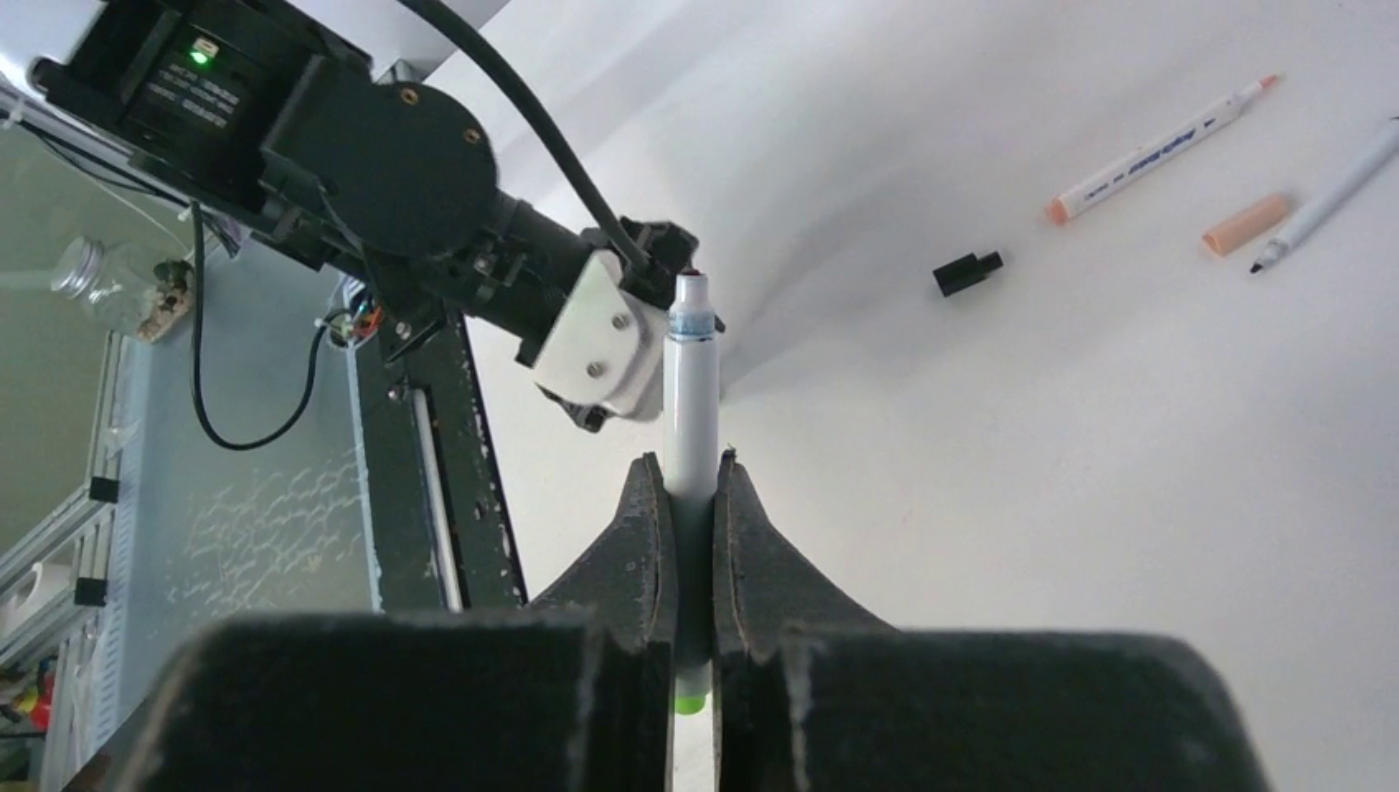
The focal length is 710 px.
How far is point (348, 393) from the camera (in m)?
0.620
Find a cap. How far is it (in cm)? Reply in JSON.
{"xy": [964, 273], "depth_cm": 37.0}
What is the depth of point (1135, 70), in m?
0.369
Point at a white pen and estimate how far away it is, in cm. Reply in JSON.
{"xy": [1211, 119], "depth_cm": 33.7}
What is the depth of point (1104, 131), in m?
0.366
